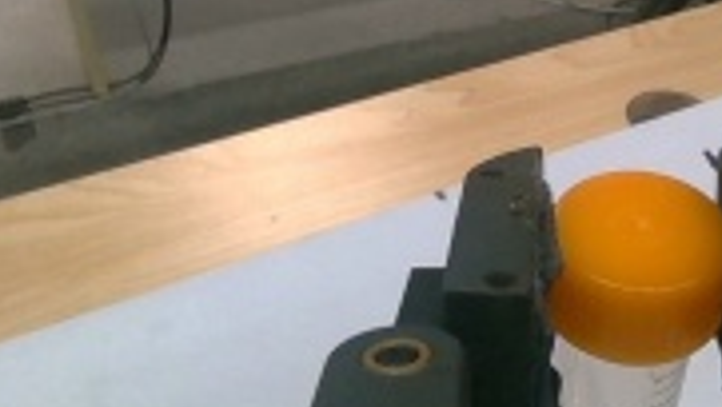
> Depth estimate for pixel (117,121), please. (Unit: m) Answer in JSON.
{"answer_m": 1.57}
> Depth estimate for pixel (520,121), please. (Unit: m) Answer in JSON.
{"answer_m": 0.44}
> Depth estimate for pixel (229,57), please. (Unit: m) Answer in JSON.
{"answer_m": 1.70}
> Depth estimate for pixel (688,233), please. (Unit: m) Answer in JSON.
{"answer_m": 0.09}
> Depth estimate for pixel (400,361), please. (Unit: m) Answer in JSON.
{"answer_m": 0.07}
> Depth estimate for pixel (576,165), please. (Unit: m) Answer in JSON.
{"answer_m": 0.38}
